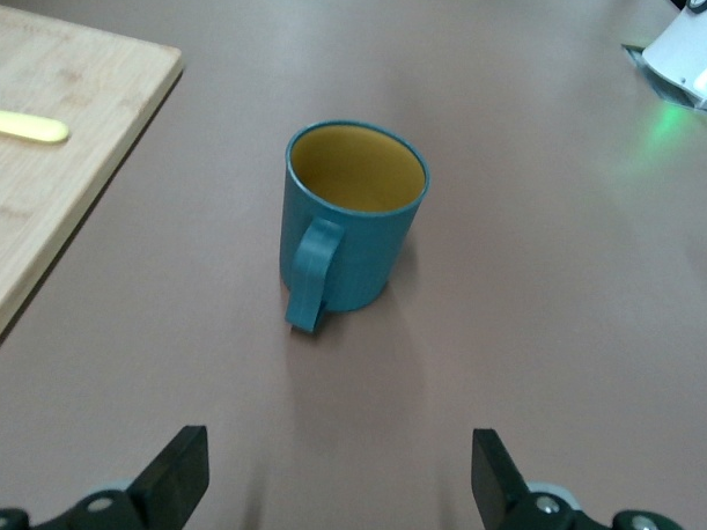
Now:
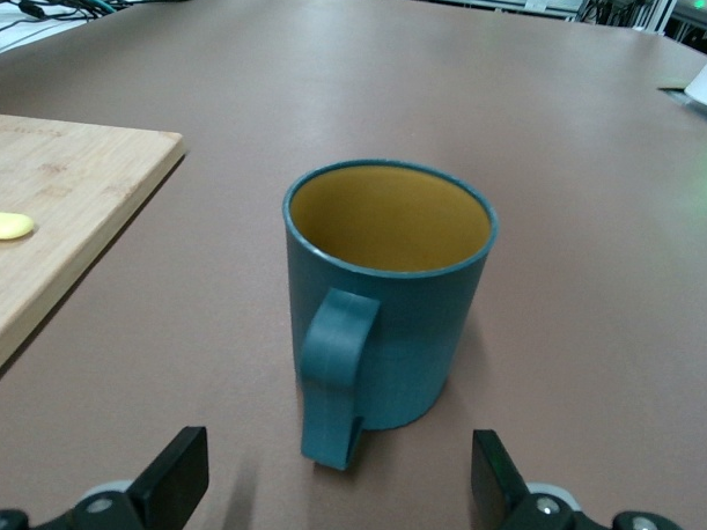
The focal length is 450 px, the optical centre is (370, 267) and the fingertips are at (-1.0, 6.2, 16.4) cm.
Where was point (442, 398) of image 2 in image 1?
[382, 296]
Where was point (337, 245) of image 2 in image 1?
[320, 185]
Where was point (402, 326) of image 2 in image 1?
[358, 245]
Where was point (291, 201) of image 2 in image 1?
[291, 150]
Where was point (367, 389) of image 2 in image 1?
[331, 283]
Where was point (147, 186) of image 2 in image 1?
[154, 102]
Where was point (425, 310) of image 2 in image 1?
[374, 236]
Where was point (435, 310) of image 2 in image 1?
[381, 236]
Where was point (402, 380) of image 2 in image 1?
[355, 280]
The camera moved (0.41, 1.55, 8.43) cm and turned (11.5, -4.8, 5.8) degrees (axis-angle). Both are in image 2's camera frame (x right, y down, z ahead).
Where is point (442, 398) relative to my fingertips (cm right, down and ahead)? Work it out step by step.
Same point in image 1: (382, 296)
Lens distortion: small, but there's too little parallax to triangulate reliably
Depth ≈ 21.8 cm
Right of the camera = (x - centre x) · depth / focal length = (442 - 370) · 21.8 / 450 = 3.5 cm
Down from the camera = (y - centre y) · depth / focal length = (398 - 267) · 21.8 / 450 = 6.3 cm
From the fingertips = (right, down, depth) - fingertips = (3.5, 6.3, 21.8) - (-1.0, 6.2, 16.4) = (4.5, 0.1, 5.4) cm
If I closed now, would that point be between the fingertips? no
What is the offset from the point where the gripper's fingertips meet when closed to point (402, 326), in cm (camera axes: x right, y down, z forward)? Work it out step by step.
Same point in image 1: (358, 245)
Lens distortion: small
With the camera's turn undone = (358, 245) rotated by (-11.5, 4.8, -5.8) degrees = (398, 335)
Shift in y = 335 - 326 = 9 px, too small to triangulate
Depth ≈ 15.2 cm
Right of the camera = (x - centre x) · depth / focal length = (402 - 370) · 15.2 / 450 = 1.1 cm
Down from the camera = (y - centre y) · depth / focal length = (326 - 267) · 15.2 / 450 = 2.0 cm
From the fingertips = (right, down, depth) - fingertips = (1.1, 2.0, 15.2) - (-1.0, 6.2, 16.4) = (2.1, -4.2, -1.2) cm
If I closed now, would that point be between the fingertips? no
